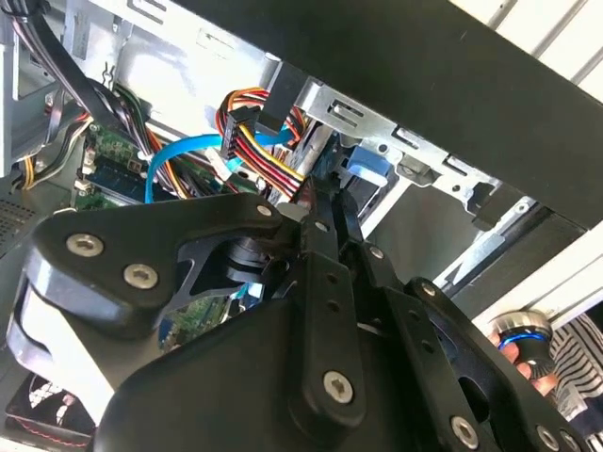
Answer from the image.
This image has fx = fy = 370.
If you stretched a string from the point at 396,288 straight to the point at 144,234, how long would it be? No need to be exact.

~0.07 m

If you stretched a string from the point at 98,194 straight to the point at 189,46, how long would it be? No need to be exact.

~0.27 m

If you stretched a string from the point at 83,184 straight to the point at 337,193, how long would it be? No need to be exact.

~0.26 m

In this image, which is closer: the point at 320,79 or the point at 83,184?

the point at 320,79

